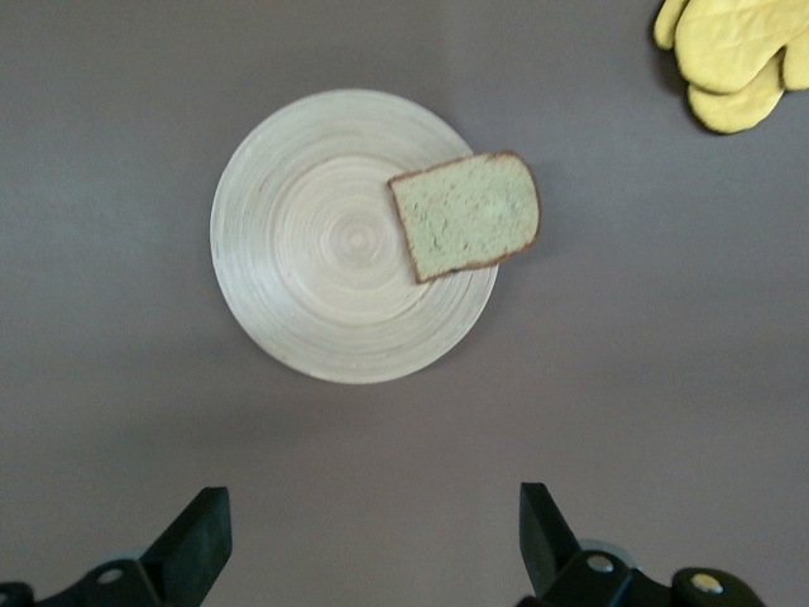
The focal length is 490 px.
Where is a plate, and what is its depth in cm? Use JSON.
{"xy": [312, 266], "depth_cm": 54.4}
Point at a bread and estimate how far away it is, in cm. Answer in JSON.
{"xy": [468, 211], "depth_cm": 49.7}
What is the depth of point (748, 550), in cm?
60.8
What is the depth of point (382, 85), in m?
0.531
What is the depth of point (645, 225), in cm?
55.3
